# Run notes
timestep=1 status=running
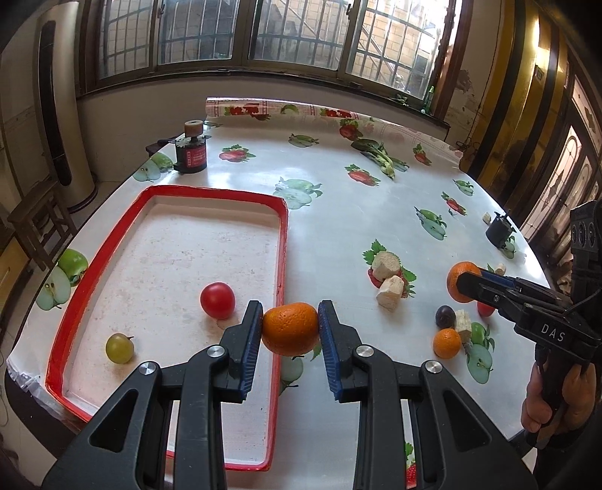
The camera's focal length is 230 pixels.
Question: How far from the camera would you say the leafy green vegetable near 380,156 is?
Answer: Relative to the camera, the leafy green vegetable near 380,156 sits at a depth of 521 mm.

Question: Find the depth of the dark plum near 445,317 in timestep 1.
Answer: Judging by eye, the dark plum near 445,317 in timestep 1 is 219 mm from the camera.

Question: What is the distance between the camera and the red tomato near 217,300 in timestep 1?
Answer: The range from the camera to the red tomato near 217,300 in timestep 1 is 191 mm.

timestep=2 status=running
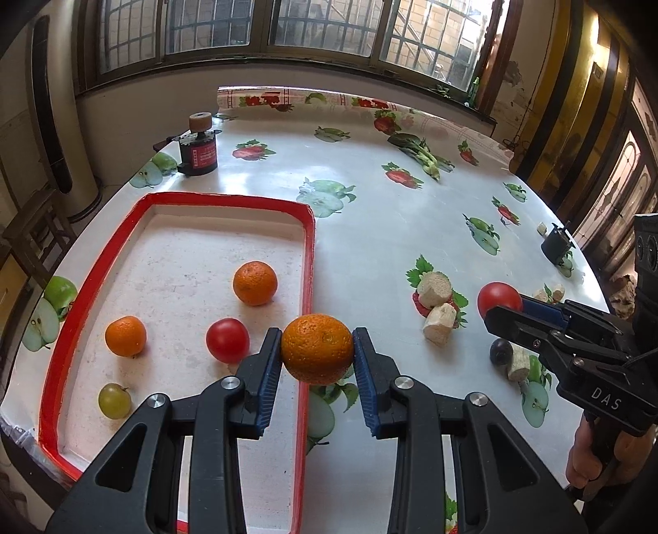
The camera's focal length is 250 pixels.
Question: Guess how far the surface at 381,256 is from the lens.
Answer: From the lens, the surface at 381,256 is about 275 mm away.

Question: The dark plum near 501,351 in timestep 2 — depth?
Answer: The camera is separated from the dark plum near 501,351 in timestep 2 by 193 mm.

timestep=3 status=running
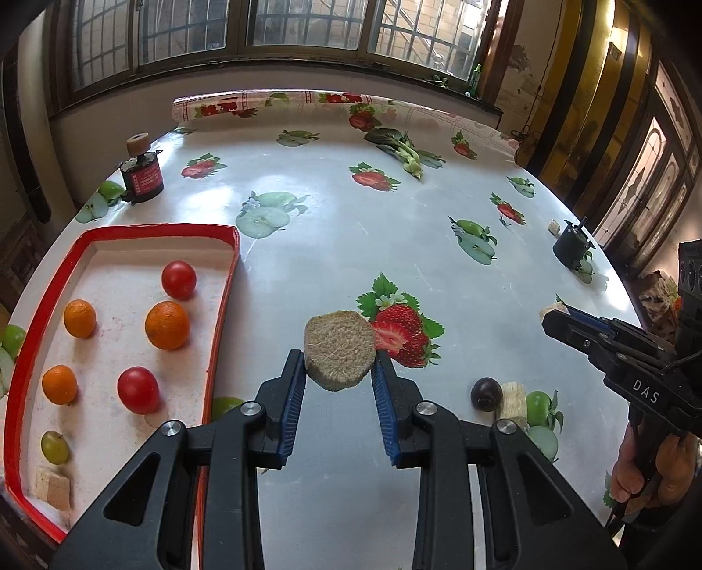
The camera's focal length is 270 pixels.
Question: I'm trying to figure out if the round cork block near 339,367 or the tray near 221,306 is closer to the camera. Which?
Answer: Looking at the round cork block near 339,367 and the tray near 221,306, what sits nearer the lens is the round cork block.

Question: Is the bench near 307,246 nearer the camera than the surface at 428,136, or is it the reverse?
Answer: Between the surface at 428,136 and the bench near 307,246, the nearer to the camera turns out to be the bench near 307,246.

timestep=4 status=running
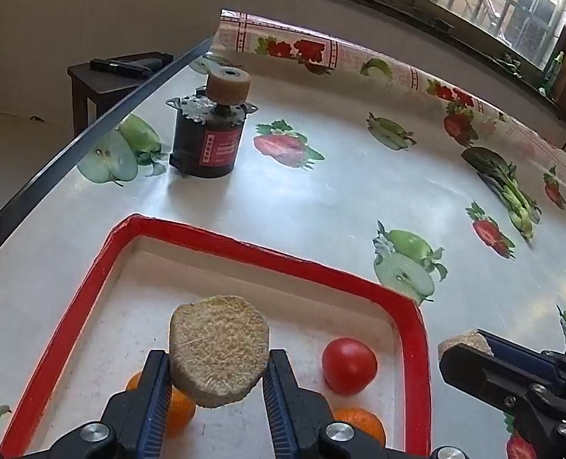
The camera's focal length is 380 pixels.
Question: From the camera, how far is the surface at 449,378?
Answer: The camera depth at the surface at 449,378 is 145 mm.

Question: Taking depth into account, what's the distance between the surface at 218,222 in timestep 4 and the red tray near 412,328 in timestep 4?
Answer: The surface at 218,222 in timestep 4 and the red tray near 412,328 in timestep 4 sit about 163 mm from each other.

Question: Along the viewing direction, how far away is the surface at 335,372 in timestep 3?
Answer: The estimated depth of the surface at 335,372 in timestep 3 from the camera is 104 mm.

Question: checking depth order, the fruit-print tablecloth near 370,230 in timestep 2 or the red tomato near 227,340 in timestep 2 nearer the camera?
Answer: Depth-wise, of the fruit-print tablecloth near 370,230 in timestep 2 and the red tomato near 227,340 in timestep 2, the nearer is the red tomato.

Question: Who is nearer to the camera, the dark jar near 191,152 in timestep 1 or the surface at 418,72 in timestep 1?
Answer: Looking at the dark jar near 191,152 in timestep 1 and the surface at 418,72 in timestep 1, what sits nearer the lens is the dark jar near 191,152 in timestep 1.

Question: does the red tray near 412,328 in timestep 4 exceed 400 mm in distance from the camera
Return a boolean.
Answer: False

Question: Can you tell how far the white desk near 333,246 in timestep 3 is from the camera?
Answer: The distance between the lens and the white desk near 333,246 in timestep 3 is 277 mm.

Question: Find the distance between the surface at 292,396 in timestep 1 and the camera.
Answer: The distance between the camera and the surface at 292,396 in timestep 1 comes out to 167 mm.

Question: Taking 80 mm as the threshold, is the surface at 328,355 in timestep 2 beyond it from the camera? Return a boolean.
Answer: True

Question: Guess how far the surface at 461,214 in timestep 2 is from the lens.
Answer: The image puts the surface at 461,214 in timestep 2 at a depth of 374 mm.

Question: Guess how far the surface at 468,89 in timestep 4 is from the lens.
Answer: The distance between the lens and the surface at 468,89 in timestep 4 is 1212 mm.

